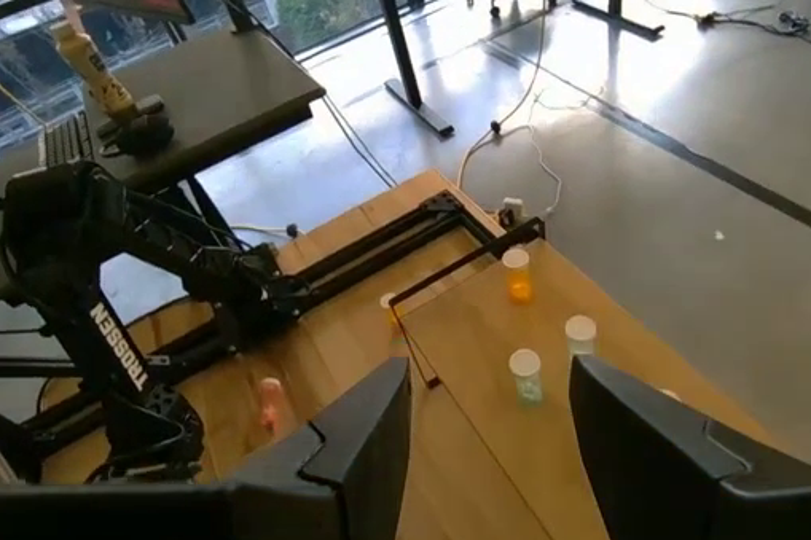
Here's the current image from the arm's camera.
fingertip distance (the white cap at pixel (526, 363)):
0.34 m
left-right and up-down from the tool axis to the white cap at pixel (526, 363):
0.05 m right, 0.16 m down
